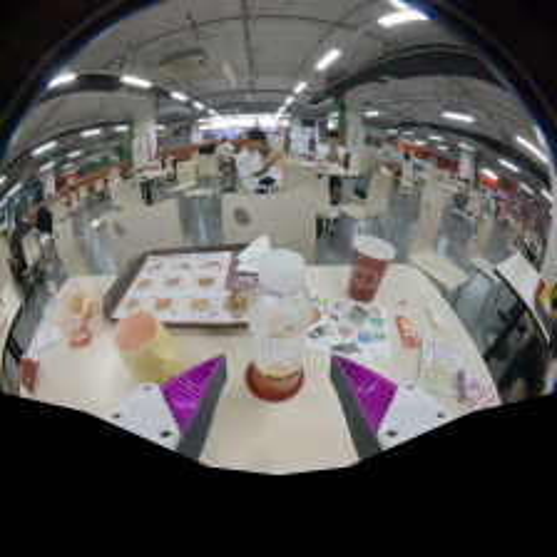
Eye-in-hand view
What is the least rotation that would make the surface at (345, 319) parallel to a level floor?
Approx. 2°
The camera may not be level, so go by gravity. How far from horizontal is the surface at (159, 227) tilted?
Approx. 77°
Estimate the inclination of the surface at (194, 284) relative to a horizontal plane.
Approx. 0°
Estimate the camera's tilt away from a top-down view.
Approx. 53°
